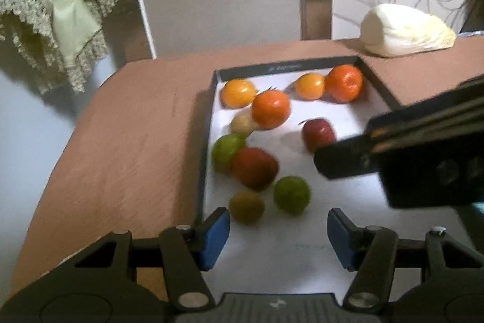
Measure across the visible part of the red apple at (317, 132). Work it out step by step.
Actual size ≈ 2.8 cm
Edges: (302, 141), (331, 125)
Apparent size = sqrt((331 - 302)^2 + (141 - 125)^2) = 33 px
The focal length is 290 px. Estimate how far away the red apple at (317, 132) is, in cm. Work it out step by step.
Depth = focal length * actual size / apparent size = 290 * 2.8 / 33 = 24.6 cm
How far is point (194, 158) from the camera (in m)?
0.27
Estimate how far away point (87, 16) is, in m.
0.34
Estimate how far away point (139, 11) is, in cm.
41.1
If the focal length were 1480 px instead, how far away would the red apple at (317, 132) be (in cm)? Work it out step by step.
Depth = focal length * actual size / apparent size = 1480 * 2.8 / 33 = 125.6 cm
